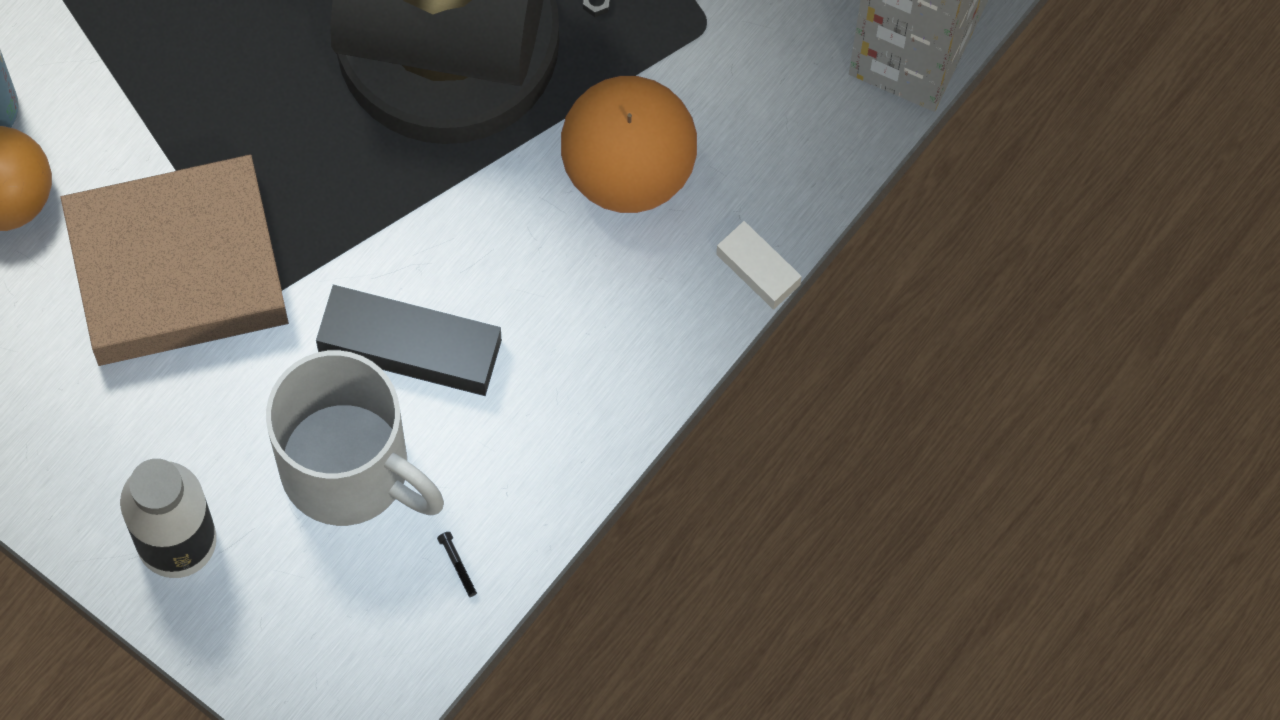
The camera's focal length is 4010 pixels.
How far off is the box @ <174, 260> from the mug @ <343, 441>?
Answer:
The box @ <174, 260> lies at a distance from the mug @ <343, 441> of about 0.15 metres.
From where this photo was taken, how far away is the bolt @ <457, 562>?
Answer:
The distance between the lens and the bolt @ <457, 562> is 2.40 metres.
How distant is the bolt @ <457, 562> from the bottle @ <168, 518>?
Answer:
In the real scene, the bottle @ <168, 518> and the bolt @ <457, 562> are separated by 0.19 metres, point to point.
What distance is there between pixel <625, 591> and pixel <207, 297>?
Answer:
The distance from pixel <625, 591> to pixel <207, 297> is 0.97 metres.
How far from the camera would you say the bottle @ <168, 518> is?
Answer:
The camera's distance to the bottle @ <168, 518> comes out to 2.31 metres.
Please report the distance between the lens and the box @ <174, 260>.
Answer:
From the look of it, the box @ <174, 260> is 2.43 metres from the camera.
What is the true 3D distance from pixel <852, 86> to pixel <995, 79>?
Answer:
Pixel <852, 86> and pixel <995, 79> are 0.99 metres apart.
